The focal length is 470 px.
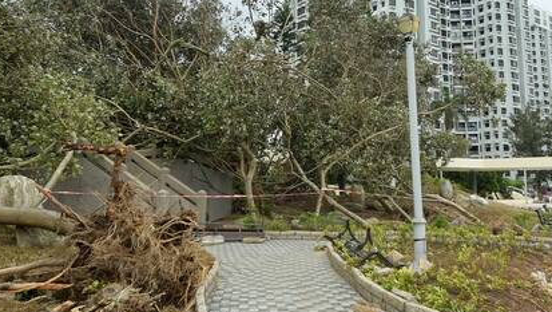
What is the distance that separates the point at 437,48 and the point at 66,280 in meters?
66.8

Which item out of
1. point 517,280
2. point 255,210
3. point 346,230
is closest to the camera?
point 517,280

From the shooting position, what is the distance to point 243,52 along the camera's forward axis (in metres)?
17.3

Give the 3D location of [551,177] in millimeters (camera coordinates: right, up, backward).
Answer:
(30555, -2350, -49554)

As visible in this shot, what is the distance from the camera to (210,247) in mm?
12265

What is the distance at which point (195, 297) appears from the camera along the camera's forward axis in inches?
243

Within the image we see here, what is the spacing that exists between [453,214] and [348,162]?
5.27m

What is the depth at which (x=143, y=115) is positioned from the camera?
1839cm

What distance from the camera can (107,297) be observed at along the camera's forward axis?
16.7ft

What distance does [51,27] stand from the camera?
16.7m

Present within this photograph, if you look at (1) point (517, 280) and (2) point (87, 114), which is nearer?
(1) point (517, 280)

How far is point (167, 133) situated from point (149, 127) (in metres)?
0.70

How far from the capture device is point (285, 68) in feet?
58.0

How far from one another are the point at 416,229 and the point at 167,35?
56.1ft

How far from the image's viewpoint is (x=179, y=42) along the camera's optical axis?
19.8 m

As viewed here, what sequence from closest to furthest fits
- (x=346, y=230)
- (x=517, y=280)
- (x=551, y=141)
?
(x=517, y=280) → (x=346, y=230) → (x=551, y=141)

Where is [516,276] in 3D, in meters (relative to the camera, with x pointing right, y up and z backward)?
(3.96, -1.96, -7.50)

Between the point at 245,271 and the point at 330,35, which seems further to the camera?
the point at 330,35

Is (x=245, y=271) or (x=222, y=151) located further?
(x=222, y=151)

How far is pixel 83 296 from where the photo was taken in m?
6.40

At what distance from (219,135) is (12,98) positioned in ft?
21.0

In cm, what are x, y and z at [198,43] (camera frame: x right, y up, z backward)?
(-340, 506, -2093)

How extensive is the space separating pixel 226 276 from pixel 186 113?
9701 mm
